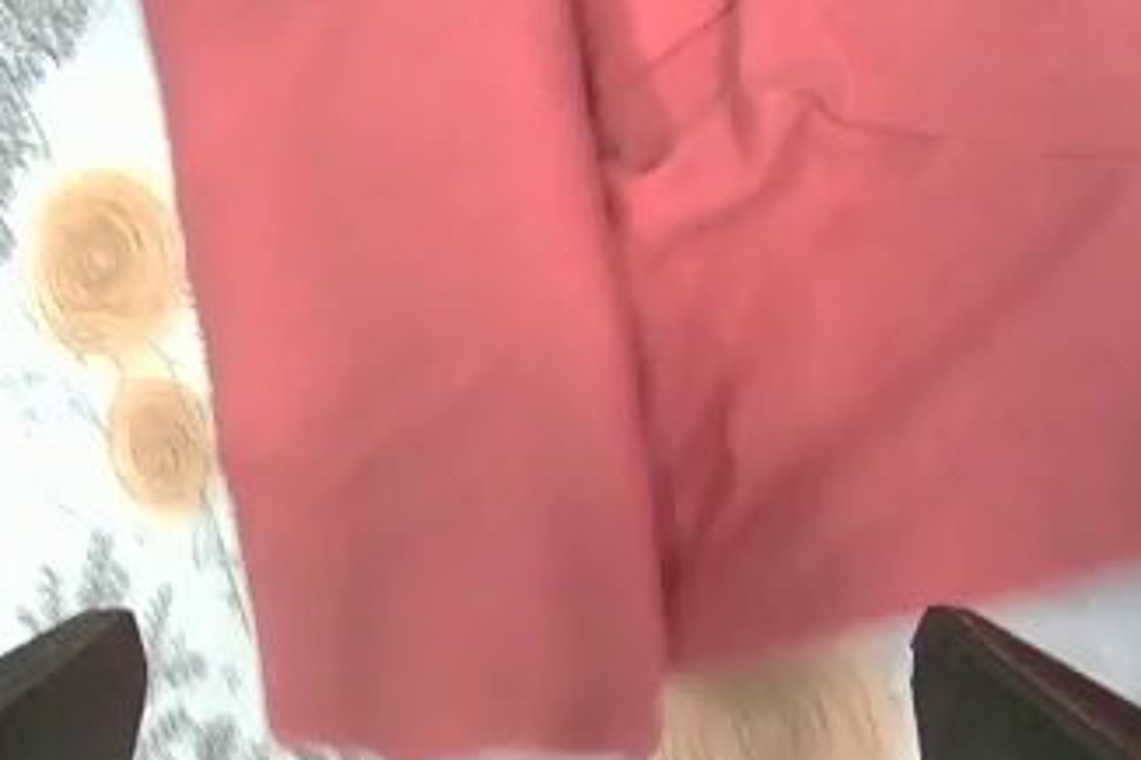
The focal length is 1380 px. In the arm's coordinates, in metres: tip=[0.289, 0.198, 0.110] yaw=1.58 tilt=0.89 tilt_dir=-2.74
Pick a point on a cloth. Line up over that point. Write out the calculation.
Cloth: pixel (852, 117)
Going straight down, the gripper lands at: (774, 539)
Gap right in the picture ≈ 0.013 m
Gap up in the picture ≈ 0.071 m
Picture right, in the arm's axes = (cos(yaw), sin(yaw)) = (cos(1.58), sin(1.58)) = (-0.009, 1.000)
Picture up, in the arm's axes = (-sin(yaw), cos(yaw)) = (-1.000, -0.009)
Move = gap right × picture right + gap up × picture up = 0.013 × (-0.009, 1.000) + 0.071 × (-1.000, -0.009) = (-0.071, 0.012) m
New position = tip + move = (0.289, 0.198) + (-0.071, 0.012) = (0.218, 0.210) m
Distance to move = √((-0.071)² + 0.012²) = 0.072 m
Lined up before moving (within 0.02 m)? 0.072 ≥ 0.02, so no
